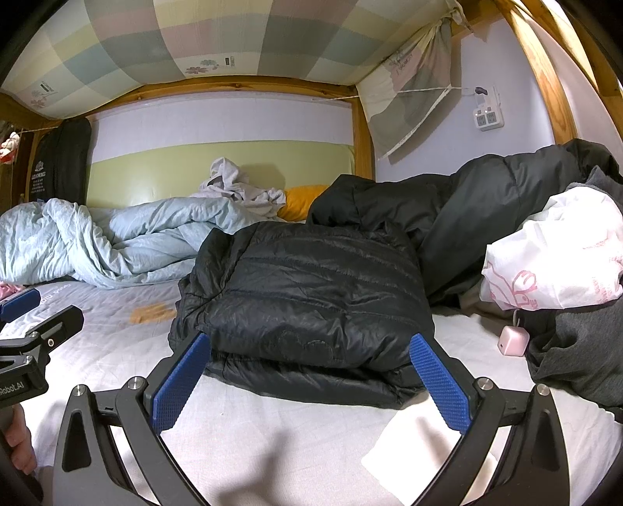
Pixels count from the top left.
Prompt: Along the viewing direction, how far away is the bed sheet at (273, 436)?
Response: 14.5 centimetres

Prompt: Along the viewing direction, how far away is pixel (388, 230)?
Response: 30.5 centimetres

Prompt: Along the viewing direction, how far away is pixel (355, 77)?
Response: 93.4 centimetres

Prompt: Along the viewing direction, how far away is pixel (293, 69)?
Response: 84.0 centimetres

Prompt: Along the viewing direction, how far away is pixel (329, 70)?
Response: 86.8 centimetres

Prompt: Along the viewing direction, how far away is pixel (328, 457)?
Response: 12.5 centimetres

